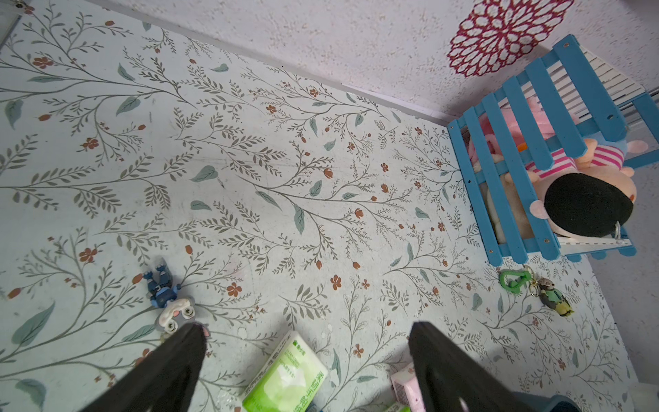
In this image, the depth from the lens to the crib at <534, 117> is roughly 41 centimeters.
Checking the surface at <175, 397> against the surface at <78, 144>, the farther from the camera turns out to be the surface at <78, 144>.
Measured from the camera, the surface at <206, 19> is 37 centimeters away.
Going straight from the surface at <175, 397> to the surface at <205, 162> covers 26 centimeters.
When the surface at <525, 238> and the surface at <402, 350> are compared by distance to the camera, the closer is the surface at <402, 350>.
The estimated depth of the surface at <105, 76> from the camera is 29 centimeters.
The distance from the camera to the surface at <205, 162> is 30 centimeters.
